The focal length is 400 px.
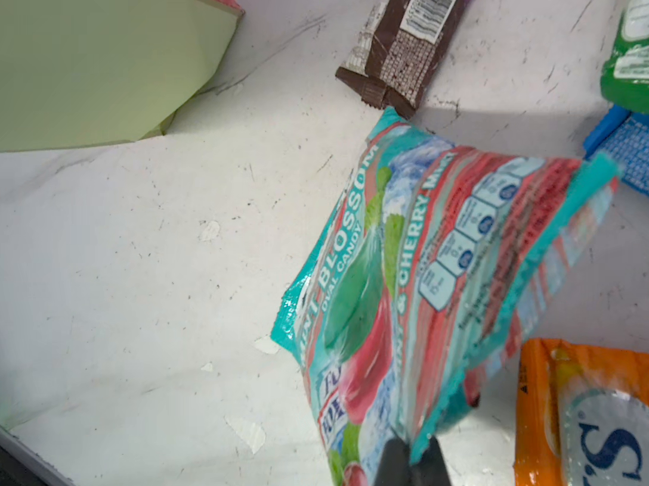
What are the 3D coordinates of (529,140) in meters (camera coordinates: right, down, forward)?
(0.100, -0.047, 0.180)

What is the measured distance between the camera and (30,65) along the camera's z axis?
18.0 cm

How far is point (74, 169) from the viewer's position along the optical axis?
1.248ft

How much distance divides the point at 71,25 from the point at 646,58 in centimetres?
23.0

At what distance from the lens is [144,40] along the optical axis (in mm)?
216

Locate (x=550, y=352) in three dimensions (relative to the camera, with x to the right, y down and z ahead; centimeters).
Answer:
(9.0, 4.1, 14.6)

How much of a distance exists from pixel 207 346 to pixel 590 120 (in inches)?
9.73

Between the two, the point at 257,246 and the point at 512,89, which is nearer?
the point at 512,89

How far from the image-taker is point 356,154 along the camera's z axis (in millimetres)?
233

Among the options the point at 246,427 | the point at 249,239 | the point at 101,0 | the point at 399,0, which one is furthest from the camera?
the point at 249,239

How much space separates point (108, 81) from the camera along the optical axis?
218 mm

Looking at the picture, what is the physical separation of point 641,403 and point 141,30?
259 millimetres

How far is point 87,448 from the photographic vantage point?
0.313 meters

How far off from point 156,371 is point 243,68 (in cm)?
19.8

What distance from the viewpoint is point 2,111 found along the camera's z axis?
0.189 meters

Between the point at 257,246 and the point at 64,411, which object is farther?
the point at 64,411

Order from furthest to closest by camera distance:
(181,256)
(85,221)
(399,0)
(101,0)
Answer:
(85,221) → (181,256) → (399,0) → (101,0)

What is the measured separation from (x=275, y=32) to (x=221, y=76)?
0.051 metres

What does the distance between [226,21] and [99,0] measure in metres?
0.118

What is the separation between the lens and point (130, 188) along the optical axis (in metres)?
0.336

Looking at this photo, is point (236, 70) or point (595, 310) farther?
point (236, 70)

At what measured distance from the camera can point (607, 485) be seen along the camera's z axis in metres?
0.125

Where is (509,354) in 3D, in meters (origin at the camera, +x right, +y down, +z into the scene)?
(0.038, 0.021, 0.077)
